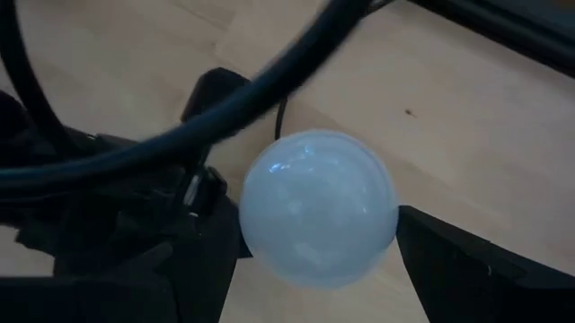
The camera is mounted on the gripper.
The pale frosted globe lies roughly 0.4 in from the fingertips.
